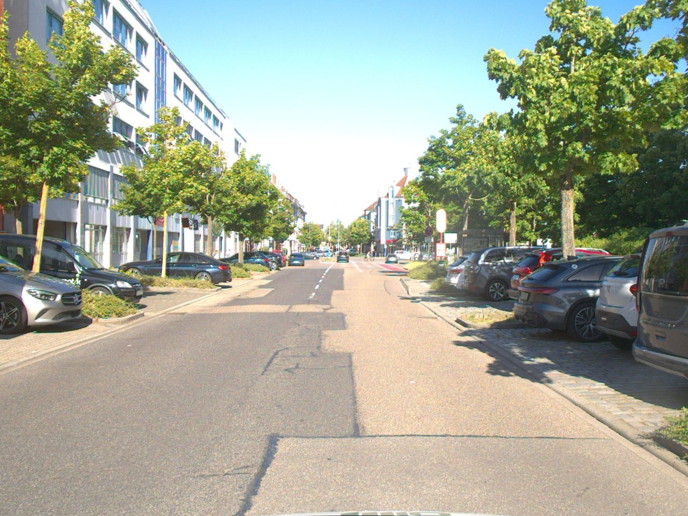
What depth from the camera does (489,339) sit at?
12.3 metres

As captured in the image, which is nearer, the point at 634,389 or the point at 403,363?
the point at 634,389

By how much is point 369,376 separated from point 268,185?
40617 millimetres

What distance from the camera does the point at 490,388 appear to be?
7925 mm

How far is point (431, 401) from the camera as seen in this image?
712cm

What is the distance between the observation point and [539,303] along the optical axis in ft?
40.0

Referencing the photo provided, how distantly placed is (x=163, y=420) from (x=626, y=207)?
1786 inches

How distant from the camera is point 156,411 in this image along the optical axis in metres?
6.66

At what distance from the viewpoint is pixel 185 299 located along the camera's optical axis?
2154 centimetres

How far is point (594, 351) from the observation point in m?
10.6

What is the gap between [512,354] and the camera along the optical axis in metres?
10.6

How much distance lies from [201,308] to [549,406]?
12916 mm

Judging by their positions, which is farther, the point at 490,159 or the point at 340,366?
the point at 490,159

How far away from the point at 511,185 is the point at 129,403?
22.1 m

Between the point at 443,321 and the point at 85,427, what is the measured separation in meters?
10.6

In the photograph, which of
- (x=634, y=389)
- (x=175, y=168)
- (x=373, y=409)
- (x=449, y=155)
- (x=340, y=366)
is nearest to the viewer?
(x=373, y=409)

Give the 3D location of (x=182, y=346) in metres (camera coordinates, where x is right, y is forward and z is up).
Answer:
(-2.53, 10.93, -1.33)

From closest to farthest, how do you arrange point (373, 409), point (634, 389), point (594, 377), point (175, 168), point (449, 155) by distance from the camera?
point (373, 409), point (634, 389), point (594, 377), point (175, 168), point (449, 155)

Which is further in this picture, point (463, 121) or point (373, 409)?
point (463, 121)

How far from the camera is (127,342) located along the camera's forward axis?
11689 mm

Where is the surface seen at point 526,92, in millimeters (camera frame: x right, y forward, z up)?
(3904, 14736, 3369)

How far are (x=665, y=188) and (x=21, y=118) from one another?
4037 centimetres

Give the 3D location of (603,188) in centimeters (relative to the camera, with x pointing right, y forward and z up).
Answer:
(1833, 4862, 471)
